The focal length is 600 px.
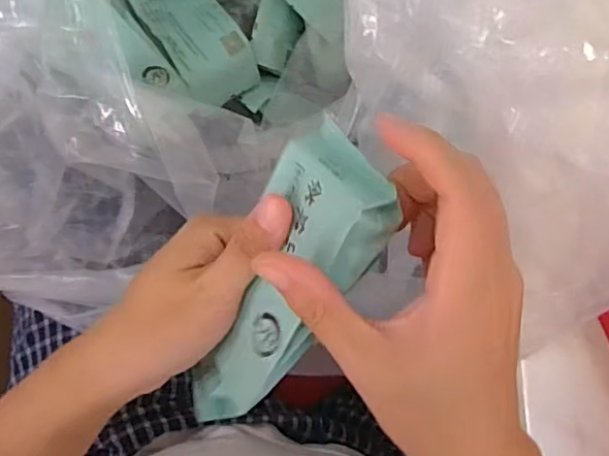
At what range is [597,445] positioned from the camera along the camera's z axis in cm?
35.2

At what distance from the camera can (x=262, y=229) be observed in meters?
0.248

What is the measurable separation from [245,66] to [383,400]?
28.5 cm

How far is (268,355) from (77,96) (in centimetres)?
22.4

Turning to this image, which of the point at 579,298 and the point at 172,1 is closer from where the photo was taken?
the point at 579,298

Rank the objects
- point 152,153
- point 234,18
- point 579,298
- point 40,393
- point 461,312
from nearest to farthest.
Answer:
1. point 461,312
2. point 40,393
3. point 579,298
4. point 152,153
5. point 234,18

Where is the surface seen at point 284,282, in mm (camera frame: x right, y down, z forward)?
(-7, 20, 216)

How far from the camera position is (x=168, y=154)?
0.383 m

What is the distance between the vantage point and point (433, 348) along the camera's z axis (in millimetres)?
210

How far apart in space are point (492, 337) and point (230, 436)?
0.287 m

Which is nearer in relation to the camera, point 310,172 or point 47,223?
point 310,172

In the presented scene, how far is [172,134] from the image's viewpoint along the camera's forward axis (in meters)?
0.382

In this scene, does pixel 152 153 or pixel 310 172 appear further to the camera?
pixel 152 153

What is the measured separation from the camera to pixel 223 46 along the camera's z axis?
1.376ft

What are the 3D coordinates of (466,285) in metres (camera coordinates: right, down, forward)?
(0.055, 0.020, 0.204)

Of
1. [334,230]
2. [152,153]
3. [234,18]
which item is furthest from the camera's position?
[234,18]

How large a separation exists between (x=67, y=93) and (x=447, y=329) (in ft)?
0.931

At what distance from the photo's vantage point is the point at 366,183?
22.8 cm

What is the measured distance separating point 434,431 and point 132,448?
0.953ft

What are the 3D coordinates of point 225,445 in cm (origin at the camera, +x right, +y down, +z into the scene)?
(-5.8, 15.8, 43.3)

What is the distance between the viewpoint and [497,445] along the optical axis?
0.736 feet

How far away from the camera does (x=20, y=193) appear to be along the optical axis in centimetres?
39.4

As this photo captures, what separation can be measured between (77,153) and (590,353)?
342mm
